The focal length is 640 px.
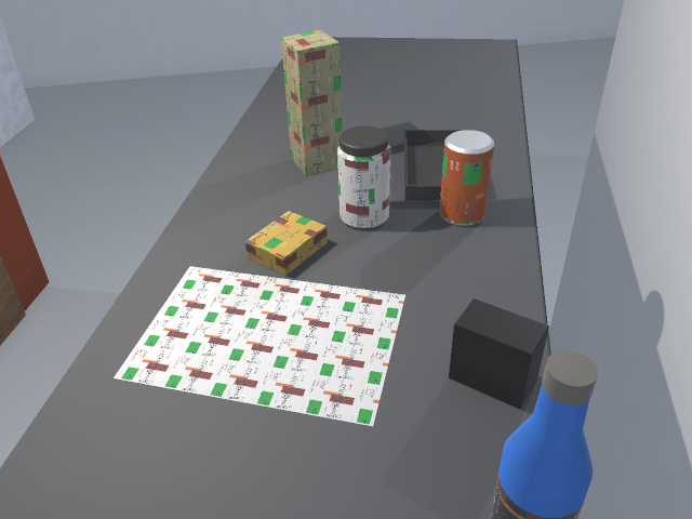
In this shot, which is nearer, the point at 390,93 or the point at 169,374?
the point at 169,374

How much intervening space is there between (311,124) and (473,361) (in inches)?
19.83

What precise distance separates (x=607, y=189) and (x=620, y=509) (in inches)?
26.89

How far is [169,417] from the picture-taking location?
666 mm

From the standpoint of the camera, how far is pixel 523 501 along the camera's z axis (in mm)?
449

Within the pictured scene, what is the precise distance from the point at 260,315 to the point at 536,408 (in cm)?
43.3

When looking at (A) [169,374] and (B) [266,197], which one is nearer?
(A) [169,374]

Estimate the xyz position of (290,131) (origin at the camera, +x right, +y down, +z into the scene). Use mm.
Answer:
(-94, -215, 1075)

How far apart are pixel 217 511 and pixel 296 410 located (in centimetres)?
13.3

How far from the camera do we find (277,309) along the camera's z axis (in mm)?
799

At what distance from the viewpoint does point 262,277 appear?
0.851m

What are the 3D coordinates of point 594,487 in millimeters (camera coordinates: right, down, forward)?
(516, 475, 1373)

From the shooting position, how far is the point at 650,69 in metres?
1.229

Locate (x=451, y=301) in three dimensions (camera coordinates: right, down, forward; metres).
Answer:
(0.130, 0.051, 0.805)

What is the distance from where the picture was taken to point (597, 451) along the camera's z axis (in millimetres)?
1371

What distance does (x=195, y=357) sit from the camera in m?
0.736

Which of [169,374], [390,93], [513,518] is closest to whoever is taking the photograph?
[513,518]

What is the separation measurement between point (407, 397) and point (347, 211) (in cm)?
32.6

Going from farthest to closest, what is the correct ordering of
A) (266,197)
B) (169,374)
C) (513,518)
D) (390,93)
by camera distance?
(390,93)
(266,197)
(169,374)
(513,518)

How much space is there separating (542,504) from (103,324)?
1.830ft

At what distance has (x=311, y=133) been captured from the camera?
3.355 ft

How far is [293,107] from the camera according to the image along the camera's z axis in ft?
3.360
